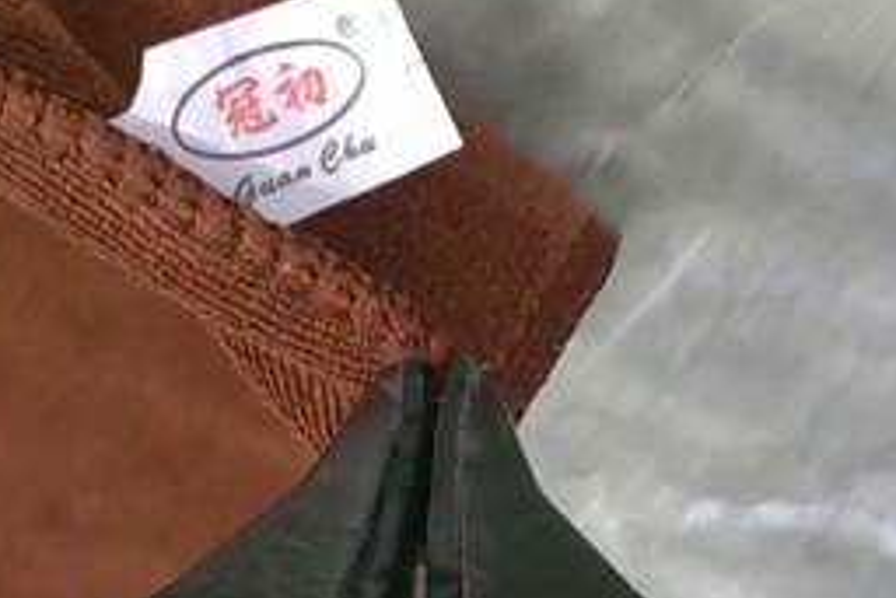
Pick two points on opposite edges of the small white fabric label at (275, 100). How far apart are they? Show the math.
True size ≈ 2.5 cm
Endpoints: (242, 18), (320, 209)
Size in pixels = √((320 - 242)² + (209 - 18)²) = 206 px
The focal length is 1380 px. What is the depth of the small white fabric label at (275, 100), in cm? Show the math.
Distance = focal length · true size / size in pixels = 1380 · 2.5 / 206 = 16.7 cm
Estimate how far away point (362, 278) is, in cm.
16.6
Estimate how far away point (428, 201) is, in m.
0.18
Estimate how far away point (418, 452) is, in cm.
11.7
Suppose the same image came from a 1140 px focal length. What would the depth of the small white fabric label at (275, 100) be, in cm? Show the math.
Distance = focal length · true size / size in pixels = 1140 · 2.5 / 206 = 13.8 cm
